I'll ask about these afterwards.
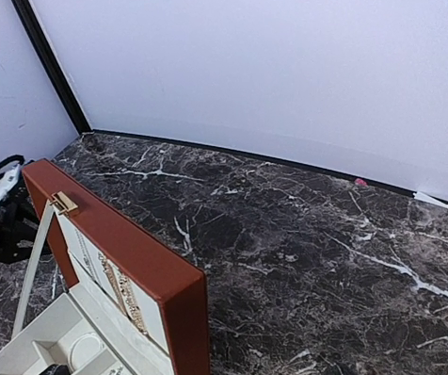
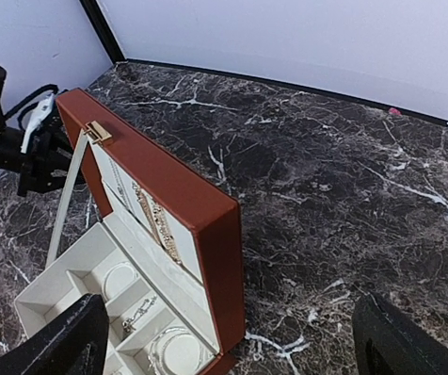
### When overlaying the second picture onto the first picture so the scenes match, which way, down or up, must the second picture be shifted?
down

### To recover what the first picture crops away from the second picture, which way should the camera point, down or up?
down

